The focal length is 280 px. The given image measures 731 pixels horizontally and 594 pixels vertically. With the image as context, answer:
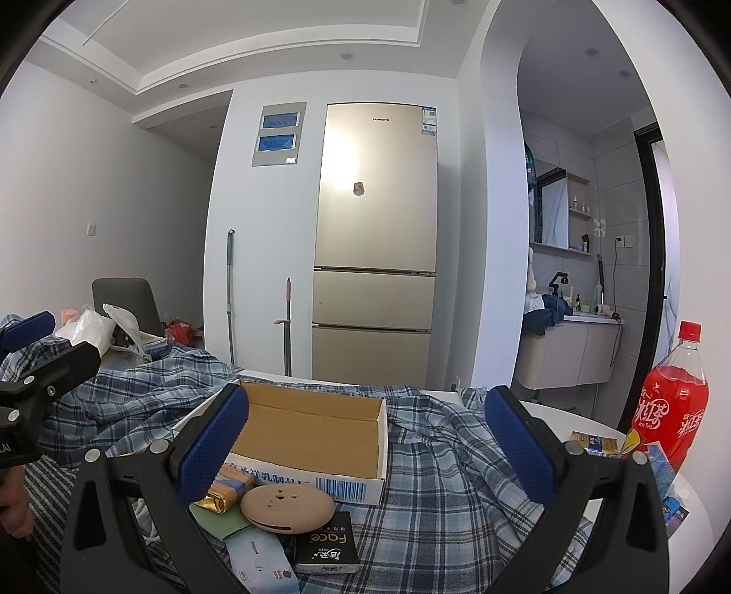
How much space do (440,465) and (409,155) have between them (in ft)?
3.930

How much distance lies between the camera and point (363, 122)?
1.100 m

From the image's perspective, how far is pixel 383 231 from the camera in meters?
1.163

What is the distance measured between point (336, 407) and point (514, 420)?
368 millimetres

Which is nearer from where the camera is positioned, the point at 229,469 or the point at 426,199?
the point at 229,469

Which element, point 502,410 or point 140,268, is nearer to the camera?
point 502,410

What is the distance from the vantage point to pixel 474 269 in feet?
4.497

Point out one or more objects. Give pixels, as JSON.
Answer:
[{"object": "black packet", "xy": [325, 547]}, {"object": "red bottle", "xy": [671, 406]}]

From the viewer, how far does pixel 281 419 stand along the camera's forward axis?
0.387 metres

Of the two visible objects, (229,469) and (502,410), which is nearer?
(502,410)

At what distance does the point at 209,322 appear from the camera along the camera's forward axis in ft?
5.804

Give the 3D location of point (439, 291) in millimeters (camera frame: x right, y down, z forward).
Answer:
(463, -83, 1699)

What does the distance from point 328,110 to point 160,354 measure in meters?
1.227

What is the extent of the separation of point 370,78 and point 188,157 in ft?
8.330

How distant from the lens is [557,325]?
1.203 metres

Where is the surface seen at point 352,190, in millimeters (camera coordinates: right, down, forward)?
(-50, -494, 1146)

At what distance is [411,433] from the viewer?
14.87 inches

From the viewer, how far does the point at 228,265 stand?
170.7 cm
